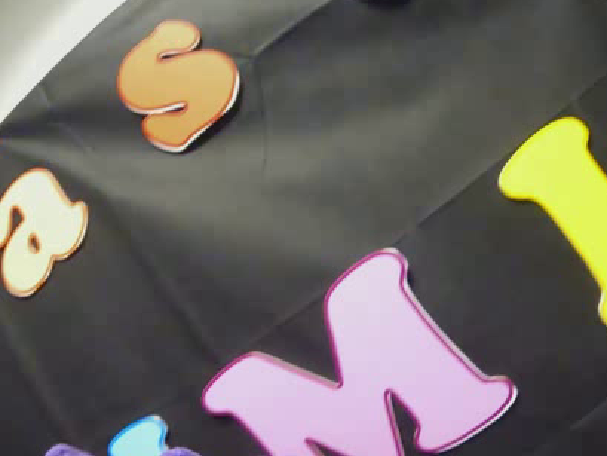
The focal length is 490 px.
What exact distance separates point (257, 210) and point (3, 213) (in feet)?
1.698

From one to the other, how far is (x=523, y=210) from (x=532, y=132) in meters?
0.119

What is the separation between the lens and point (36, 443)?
63.8cm

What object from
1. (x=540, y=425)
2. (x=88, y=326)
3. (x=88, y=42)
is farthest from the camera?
(x=88, y=42)

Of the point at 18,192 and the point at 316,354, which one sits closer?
the point at 316,354

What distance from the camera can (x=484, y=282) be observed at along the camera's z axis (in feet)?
1.700

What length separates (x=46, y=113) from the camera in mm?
806

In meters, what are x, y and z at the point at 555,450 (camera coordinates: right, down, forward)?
(0.318, 0.298, 0.463)

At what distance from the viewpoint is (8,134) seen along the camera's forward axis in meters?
0.828

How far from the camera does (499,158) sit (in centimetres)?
55.5

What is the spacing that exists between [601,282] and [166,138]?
2.131 ft

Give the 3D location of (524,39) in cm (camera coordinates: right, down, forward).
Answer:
(32.7, -31.1, 59.0)

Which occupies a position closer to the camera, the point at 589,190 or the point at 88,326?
the point at 589,190

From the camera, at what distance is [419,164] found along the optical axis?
0.584m

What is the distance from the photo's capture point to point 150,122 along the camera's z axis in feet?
2.378

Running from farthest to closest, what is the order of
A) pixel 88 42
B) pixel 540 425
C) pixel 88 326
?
1. pixel 88 42
2. pixel 88 326
3. pixel 540 425

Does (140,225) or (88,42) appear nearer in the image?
(140,225)

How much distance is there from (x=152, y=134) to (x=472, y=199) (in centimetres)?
49.2

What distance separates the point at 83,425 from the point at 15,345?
208mm

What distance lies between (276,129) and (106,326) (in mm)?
412

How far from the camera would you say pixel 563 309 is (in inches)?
19.24

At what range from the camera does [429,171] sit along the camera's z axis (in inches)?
22.76

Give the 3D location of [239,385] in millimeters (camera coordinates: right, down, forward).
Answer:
(-76, 221, 556)
